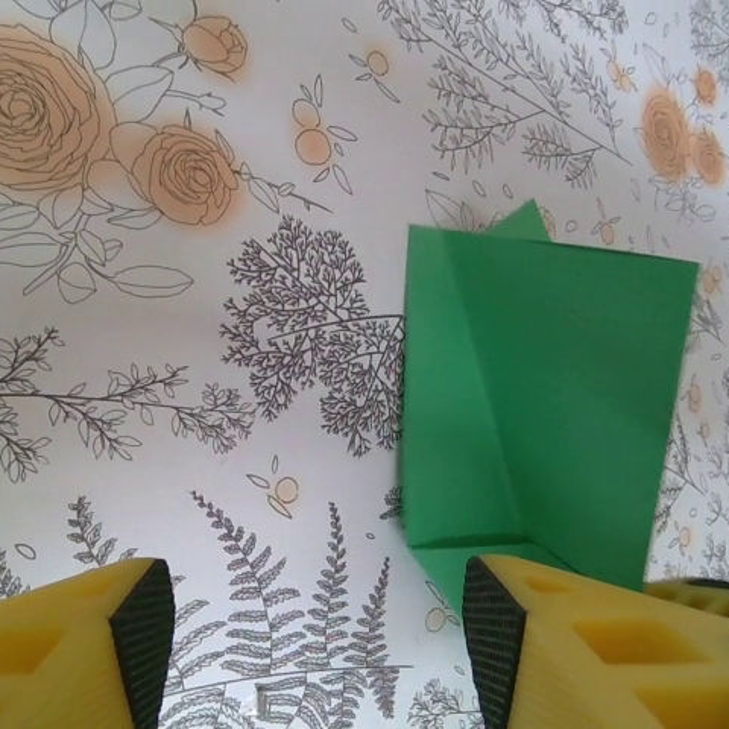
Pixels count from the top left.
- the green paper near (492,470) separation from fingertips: 12.8 cm
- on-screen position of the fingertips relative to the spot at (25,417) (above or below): below
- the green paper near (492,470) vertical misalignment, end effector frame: down: 5.0 cm
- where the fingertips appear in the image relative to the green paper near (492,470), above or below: below
